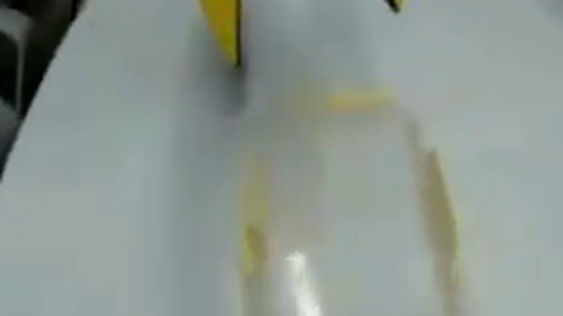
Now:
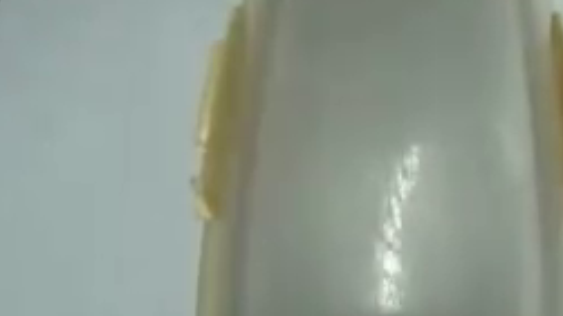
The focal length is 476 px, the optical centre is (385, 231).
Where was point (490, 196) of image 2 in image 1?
[389, 258]
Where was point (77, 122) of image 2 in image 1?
[118, 225]
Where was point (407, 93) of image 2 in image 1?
[336, 207]
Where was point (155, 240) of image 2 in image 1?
[188, 298]
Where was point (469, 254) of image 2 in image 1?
[382, 289]
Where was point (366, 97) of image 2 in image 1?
[314, 210]
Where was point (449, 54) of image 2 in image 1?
[359, 184]
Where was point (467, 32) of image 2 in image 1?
[368, 170]
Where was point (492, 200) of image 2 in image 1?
[391, 261]
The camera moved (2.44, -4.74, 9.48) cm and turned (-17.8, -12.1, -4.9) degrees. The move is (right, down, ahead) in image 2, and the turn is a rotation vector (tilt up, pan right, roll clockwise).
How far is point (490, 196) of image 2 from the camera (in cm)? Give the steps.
Match in image 1: (389, 258)
Lens distortion: small
Without the rotation = (389, 258) rotated by (17.8, 12.1, 4.9) degrees = (498, 111)
Disparity in y = 111 − 196 = -85 px
Pixels from centre = 111 − 231 = -120 px
Depth = (focal length × move down − pixels from centre × move ahead) ÷ disparity = (476 × (-4.74) − (-120) × 9.48) ÷ (-85) = (-2256.24 − (-1137.6)) ÷ (-85) = -1118.64 ÷ (-85) = 13.2 cm
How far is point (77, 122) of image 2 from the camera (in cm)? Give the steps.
Match in image 1: (118, 225)
Lens distortion: too large to triangulate
Depth by eye ≈ 15.0 cm
